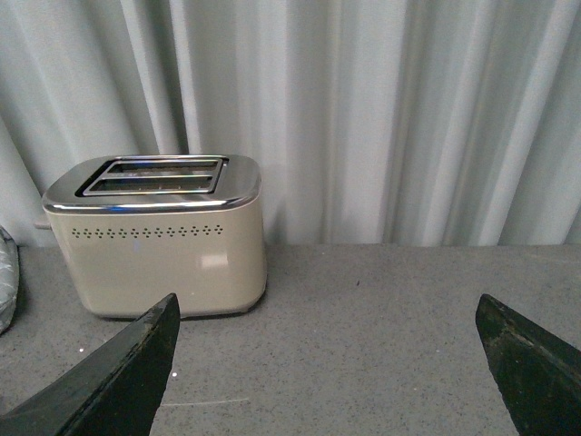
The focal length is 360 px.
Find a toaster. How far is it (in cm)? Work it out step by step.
Pixel: (148, 227)
Opposite edges: (56, 238), (262, 234)
Span in pixels = sqrt((262 - 56)^2 + (238 - 234)^2) = 206 px
Real span ≈ 23.7 cm
Distance from the camera = focal length * real span / span in pixels = 360 * 23.7 / 206 = 41.4 cm
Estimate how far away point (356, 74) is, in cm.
52.3
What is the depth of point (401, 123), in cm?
56.1
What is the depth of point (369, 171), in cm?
58.5
